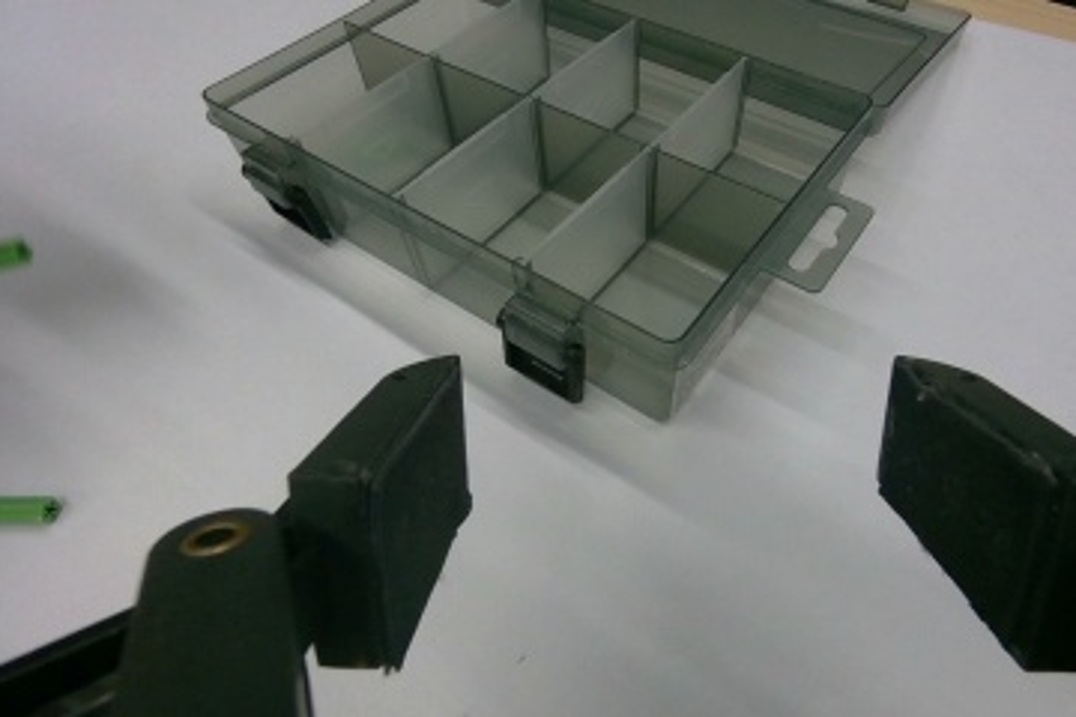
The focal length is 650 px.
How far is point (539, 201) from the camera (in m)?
0.25
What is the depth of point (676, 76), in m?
0.26
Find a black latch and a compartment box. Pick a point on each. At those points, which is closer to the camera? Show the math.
Black latch: at (542, 336), depth ≈ 17.5 cm
Compartment box: at (578, 156), depth ≈ 22.7 cm
Comparison: 17.5 < 22.7
Answer: black latch
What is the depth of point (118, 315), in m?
0.22
